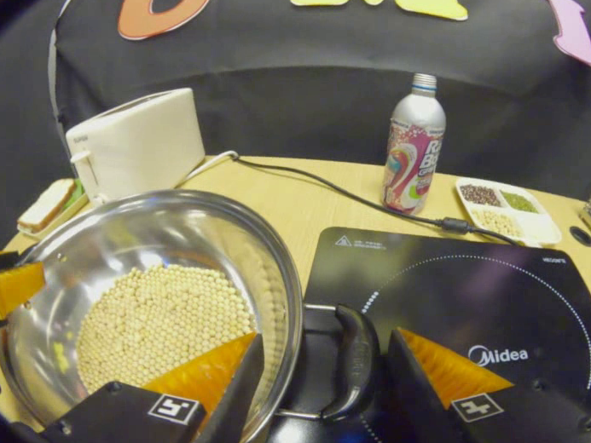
Please report the distance between the lens and the surface at column 364, row 191. I need it in meters. Number only. 0.395
The surface at column 508, row 401 and the surface at column 520, row 268: distance, in meters? Number only. 0.187
What depth would a depth sensor at the camera report for the surface at column 146, row 251, in meters? Number only. 0.247
What's the straight distance from the surface at column 364, row 191 over to the surface at column 162, row 300, in meters? Number only. 0.311
distance from camera to the surface at column 254, row 120, in meters? Number only. 0.570
